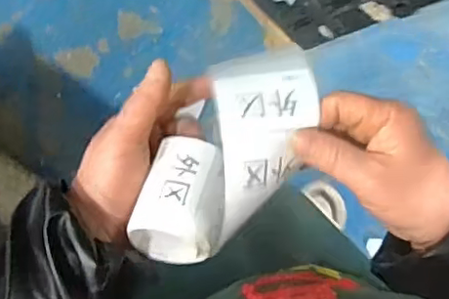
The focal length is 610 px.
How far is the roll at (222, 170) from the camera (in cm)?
38.1
